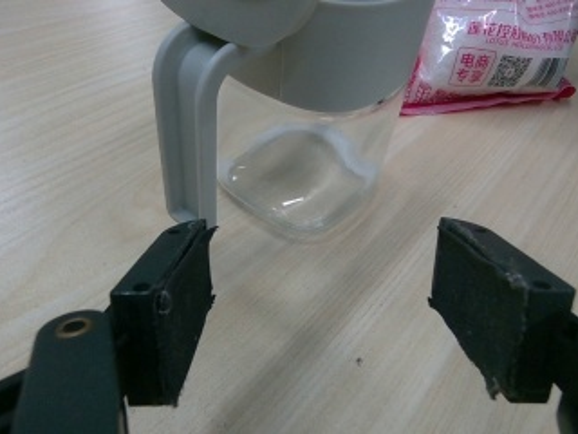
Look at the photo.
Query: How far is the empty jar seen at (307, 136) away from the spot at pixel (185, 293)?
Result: About 17.0 centimeters.
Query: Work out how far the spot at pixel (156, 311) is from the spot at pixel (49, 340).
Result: About 1.6 centimeters.
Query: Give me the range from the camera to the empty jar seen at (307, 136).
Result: About 23.3 centimeters.
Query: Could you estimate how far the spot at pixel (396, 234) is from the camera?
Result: About 18.7 centimeters.
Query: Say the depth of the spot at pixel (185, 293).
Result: About 7.9 centimeters.
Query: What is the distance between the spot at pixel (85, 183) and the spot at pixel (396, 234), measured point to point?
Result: About 15.7 centimeters.
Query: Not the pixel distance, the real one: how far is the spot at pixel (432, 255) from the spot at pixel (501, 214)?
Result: About 5.5 centimeters.
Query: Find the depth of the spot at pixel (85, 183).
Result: About 19.8 centimeters.
